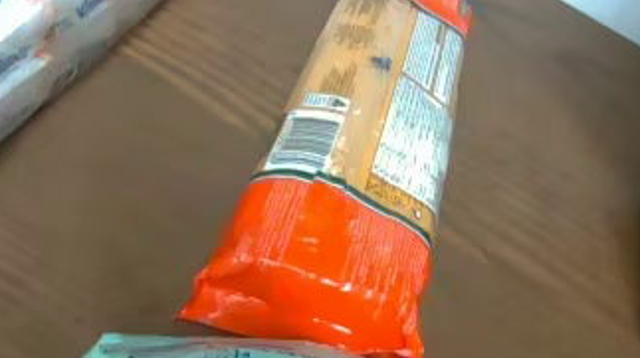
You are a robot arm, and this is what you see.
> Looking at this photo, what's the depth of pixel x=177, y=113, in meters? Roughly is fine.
0.32
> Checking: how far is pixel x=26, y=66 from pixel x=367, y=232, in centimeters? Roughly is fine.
15
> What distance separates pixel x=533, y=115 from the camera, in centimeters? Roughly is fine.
43
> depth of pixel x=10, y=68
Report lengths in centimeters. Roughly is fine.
25
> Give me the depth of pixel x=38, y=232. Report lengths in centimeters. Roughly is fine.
25
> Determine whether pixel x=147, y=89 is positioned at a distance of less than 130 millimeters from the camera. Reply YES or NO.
NO.
